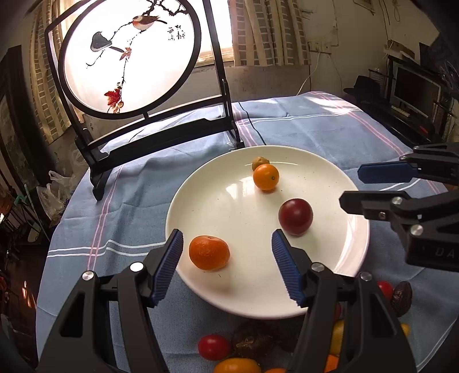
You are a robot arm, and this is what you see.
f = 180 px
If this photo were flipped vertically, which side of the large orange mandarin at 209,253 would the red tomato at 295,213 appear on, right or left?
right

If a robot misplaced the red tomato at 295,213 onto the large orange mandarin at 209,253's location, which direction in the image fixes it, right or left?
right

